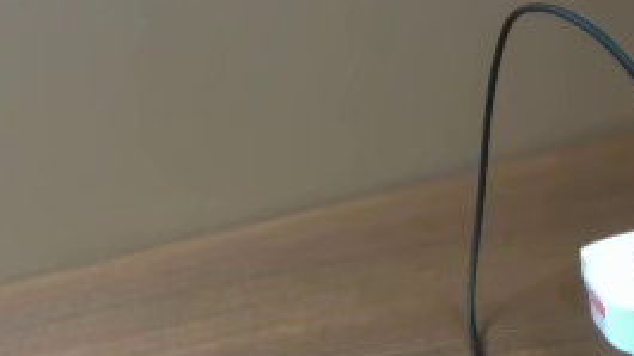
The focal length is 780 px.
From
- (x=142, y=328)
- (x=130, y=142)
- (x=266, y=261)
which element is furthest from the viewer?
(x=130, y=142)

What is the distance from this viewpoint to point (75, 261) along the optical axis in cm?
66.7

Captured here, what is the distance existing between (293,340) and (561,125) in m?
0.284

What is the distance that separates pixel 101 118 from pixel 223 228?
136 mm

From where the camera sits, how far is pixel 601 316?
34.8 cm

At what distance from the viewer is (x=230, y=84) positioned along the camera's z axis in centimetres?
60.3

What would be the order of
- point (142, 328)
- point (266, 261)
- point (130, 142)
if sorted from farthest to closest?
point (130, 142), point (266, 261), point (142, 328)

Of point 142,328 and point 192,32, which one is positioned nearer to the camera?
point 142,328

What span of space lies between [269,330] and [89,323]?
0.514 feet

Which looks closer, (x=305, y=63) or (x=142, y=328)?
(x=142, y=328)

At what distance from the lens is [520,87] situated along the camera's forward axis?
1.976ft

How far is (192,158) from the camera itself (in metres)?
0.627

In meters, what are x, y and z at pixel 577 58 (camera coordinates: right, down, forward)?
(0.188, -0.086, 0.594)

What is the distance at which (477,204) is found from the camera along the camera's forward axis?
22.05 inches

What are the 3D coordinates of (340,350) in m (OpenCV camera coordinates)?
(0.013, 0.099, 0.444)

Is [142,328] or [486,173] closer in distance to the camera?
[142,328]

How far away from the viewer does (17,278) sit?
67.5cm

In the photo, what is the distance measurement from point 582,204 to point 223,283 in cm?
24.9

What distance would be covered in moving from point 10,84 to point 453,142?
35.2 centimetres

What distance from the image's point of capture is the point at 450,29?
586 millimetres

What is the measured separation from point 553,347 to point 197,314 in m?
0.240

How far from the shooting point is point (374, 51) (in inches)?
23.28

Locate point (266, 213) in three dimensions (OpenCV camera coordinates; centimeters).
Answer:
(-4.3, 3.0, 64.6)
